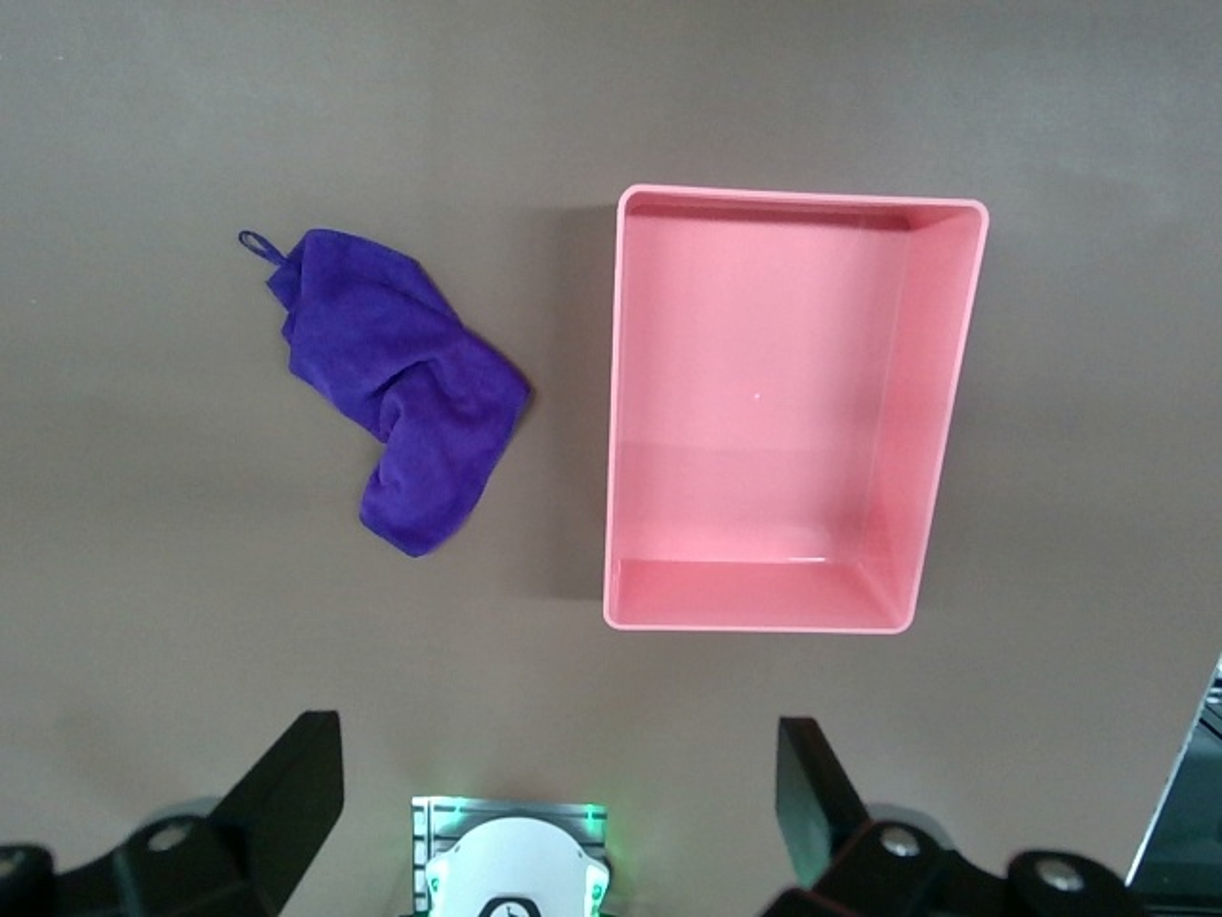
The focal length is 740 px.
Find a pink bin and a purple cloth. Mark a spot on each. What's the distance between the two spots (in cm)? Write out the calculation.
Pink bin: pixel (791, 325), depth ≈ 59.2 cm
Purple cloth: pixel (375, 335), depth ≈ 57.0 cm
Offset in the image plane ≈ 32.7 cm
Depth offset = 59.2 - 57.0 = 2.2 cm
Distance = sqrt(offset in the image plane^2 + depth offset^2) = sqrt(32.7^2 + 2.2^2) = 32.8 cm
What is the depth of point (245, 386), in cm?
60.2
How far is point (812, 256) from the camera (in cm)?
57.5
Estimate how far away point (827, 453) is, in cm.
62.8
